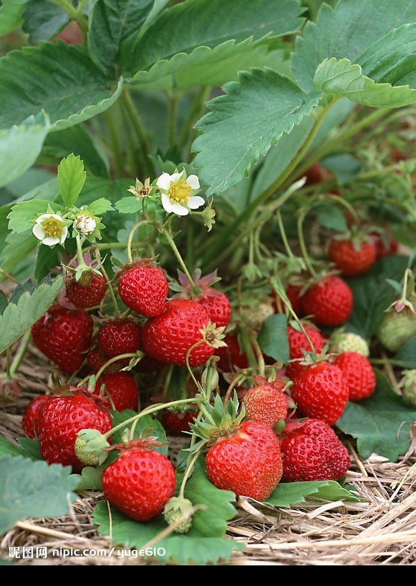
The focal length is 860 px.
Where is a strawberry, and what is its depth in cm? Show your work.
Position in the image: (68, 426)
Edge pixels: (46, 460), (89, 396)
Size in pixels = sqrt((89 - 46)**2 + (460 - 396)**2) = 77 px
Physical size ~ 3.7 cm
Distance from the camera = focal length * physical size / size in pixels = 860 * 3.7 / 77 = 41.3 cm
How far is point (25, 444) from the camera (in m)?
0.424
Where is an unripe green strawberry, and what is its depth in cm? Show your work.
Position in the image: (178, 514)
Edge pixels: (174, 496), (184, 533)
Size in pixels = sqrt((184 - 174)**2 + (533 - 496)**2) = 38 px
Physical size ~ 1.7 cm
Distance from the camera = focal length * physical size / size in pixels = 860 * 1.7 / 38 = 38.5 cm
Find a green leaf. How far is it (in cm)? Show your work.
Position in the image: (177, 543)
Edge pixels: (99, 533), (233, 515)
Size in pixels = sqrt((233 - 99)**2 + (533 - 515)**2) = 135 px
Physical size ~ 5.9 cm
Distance from the camera = focal length * physical size / size in pixels = 860 * 5.9 / 135 = 37.6 cm
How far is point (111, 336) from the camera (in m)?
0.426
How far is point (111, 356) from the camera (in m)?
0.436
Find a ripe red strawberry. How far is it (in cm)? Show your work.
Position in the image: (139, 482)
Edge pixels: (137, 520), (141, 440)
Size in pixels = sqrt((141 - 137)**2 + (520 - 440)**2) = 80 px
Physical size ~ 3.6 cm
Distance from the camera = focal length * physical size / size in pixels = 860 * 3.6 / 80 = 38.7 cm
